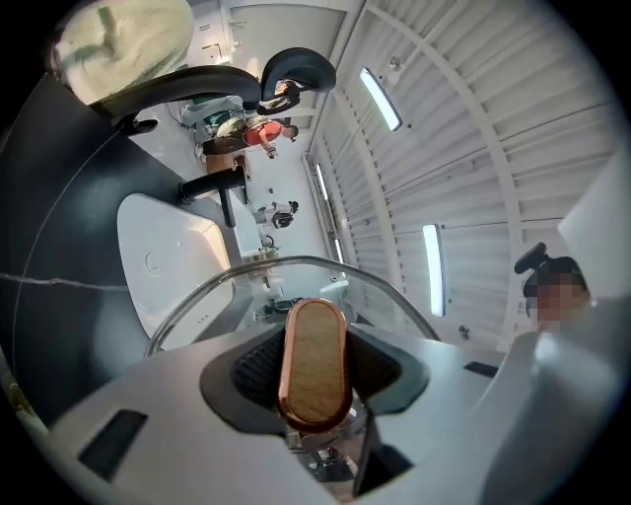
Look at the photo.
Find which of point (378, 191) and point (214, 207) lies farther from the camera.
Point (378, 191)
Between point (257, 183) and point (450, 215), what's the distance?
Around 15.7 feet
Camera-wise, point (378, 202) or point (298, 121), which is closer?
Point (378, 202)
